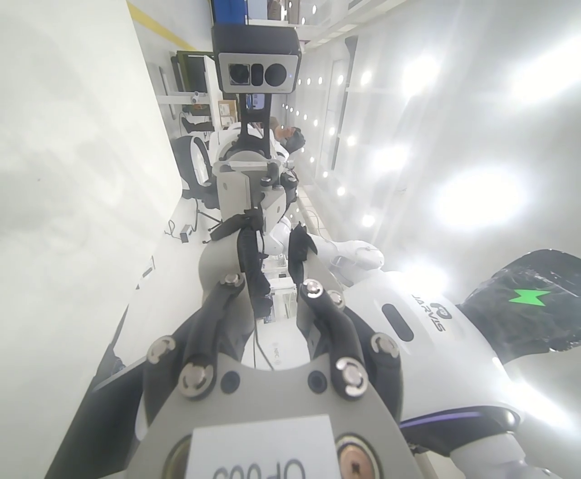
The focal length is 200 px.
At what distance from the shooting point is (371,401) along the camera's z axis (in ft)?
0.179

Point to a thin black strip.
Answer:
(256,326)

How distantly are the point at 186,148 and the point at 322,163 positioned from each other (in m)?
5.273

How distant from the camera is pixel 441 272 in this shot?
3.961m

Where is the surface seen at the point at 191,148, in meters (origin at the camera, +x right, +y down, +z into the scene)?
(-0.923, -0.941, 2.119)

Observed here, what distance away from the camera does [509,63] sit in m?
2.790

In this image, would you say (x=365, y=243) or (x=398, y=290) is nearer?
(x=398, y=290)

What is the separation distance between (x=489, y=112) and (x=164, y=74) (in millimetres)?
4479

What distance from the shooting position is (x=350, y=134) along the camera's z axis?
554.1 cm

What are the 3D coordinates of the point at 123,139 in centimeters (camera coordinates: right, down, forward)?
(-30.3, -19.0, 39.3)

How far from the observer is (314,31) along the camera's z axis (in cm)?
525.9

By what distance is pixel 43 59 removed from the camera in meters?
0.249

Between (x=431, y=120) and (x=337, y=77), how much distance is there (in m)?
3.139

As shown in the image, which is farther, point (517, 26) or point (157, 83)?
point (517, 26)

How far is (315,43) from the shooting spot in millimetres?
5466

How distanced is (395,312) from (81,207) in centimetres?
53.0

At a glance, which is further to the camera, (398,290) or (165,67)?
(165,67)

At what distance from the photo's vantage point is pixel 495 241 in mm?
3179
